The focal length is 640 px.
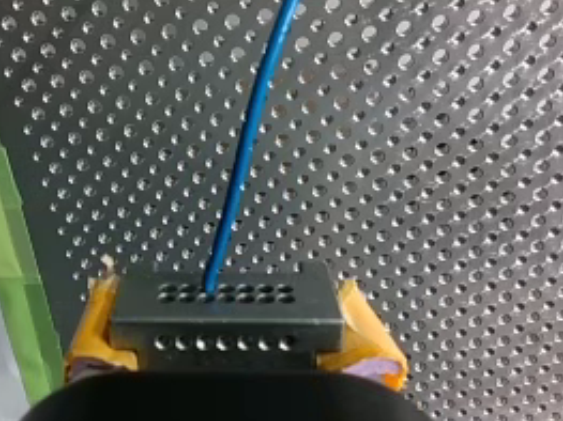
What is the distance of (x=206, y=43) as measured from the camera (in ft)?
1.303

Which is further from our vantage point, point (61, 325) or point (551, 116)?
point (61, 325)

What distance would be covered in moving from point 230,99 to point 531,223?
0.219 metres

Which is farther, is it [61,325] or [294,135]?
[61,325]

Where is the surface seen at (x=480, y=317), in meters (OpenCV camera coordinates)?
(0.145, 0.079, 0.492)

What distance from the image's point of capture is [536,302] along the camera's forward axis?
48.4cm

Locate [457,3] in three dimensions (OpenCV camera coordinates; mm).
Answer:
(101, -120, 386)

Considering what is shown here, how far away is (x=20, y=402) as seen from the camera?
55.1 cm

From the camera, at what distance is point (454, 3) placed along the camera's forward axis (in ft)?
1.268

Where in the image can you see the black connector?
[225,308]

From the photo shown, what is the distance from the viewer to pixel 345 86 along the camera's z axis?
0.410 metres

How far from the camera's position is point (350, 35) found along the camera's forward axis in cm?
39.4

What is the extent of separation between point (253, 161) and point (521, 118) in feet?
0.554

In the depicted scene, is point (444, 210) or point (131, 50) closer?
point (131, 50)

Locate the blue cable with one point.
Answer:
(257, 118)

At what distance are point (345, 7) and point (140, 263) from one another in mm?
232

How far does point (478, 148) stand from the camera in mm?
430

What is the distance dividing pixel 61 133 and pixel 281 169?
5.99 inches

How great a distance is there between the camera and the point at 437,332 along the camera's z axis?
498 millimetres
